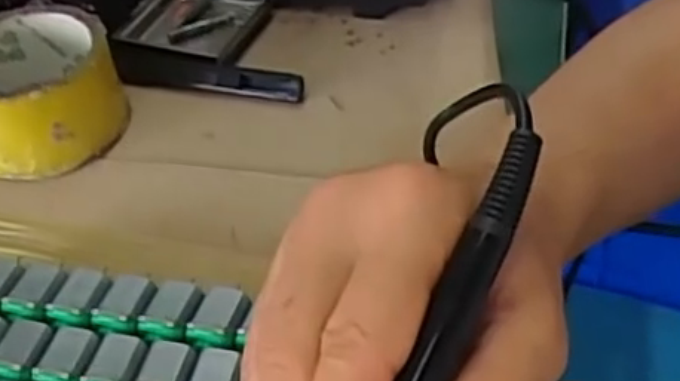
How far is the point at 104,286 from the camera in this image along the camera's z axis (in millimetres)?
341

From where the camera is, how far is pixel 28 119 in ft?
1.293

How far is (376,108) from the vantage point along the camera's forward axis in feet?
1.471

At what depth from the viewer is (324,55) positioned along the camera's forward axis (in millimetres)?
475

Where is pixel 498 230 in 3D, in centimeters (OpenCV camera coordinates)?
(4.3, 1.1, 23.5)

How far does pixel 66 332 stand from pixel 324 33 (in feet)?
0.791

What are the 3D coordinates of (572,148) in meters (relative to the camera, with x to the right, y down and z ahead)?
(0.082, -0.015, 0.309)

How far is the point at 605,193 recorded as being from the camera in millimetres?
320

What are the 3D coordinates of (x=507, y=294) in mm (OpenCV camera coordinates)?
(48, 30, 251)

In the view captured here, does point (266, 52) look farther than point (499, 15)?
No

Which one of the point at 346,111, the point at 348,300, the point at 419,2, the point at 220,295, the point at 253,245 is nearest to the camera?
the point at 348,300

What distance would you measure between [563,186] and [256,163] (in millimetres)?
165

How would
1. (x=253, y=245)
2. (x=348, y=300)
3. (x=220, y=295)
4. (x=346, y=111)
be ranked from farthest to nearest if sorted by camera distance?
(x=346, y=111) > (x=253, y=245) > (x=220, y=295) > (x=348, y=300)

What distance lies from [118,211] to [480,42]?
0.713ft

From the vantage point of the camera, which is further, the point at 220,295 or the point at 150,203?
the point at 150,203

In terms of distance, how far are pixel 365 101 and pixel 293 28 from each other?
8.4 centimetres

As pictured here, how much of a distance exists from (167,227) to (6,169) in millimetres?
93

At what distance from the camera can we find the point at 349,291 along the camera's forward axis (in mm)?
231

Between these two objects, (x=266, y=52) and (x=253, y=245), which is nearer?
(x=253, y=245)

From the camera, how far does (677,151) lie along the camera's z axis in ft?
1.140

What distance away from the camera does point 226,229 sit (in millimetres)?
380

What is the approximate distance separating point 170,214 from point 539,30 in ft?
0.880

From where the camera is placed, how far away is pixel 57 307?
1.096 ft
